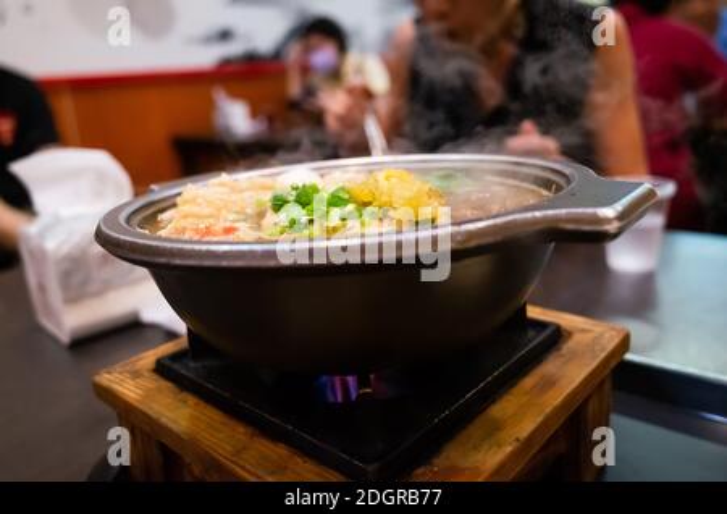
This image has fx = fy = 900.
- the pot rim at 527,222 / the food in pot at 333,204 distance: 12 cm
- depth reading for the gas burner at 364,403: 39 cm
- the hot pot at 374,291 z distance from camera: 34 cm
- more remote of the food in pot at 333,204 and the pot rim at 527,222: The food in pot
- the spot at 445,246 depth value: 33 cm
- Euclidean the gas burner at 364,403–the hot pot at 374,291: 7 cm
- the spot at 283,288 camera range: 34 cm
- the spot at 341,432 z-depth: 37 cm
